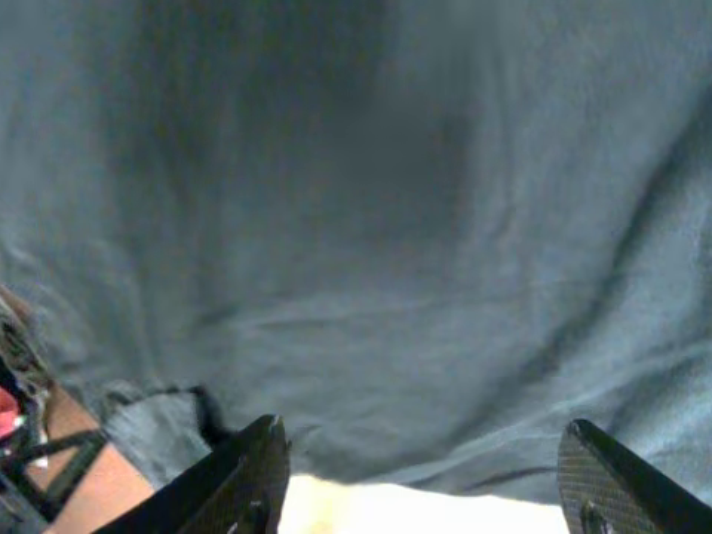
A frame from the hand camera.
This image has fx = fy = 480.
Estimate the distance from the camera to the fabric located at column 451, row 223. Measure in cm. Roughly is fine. 21
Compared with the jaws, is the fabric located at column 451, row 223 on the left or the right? right
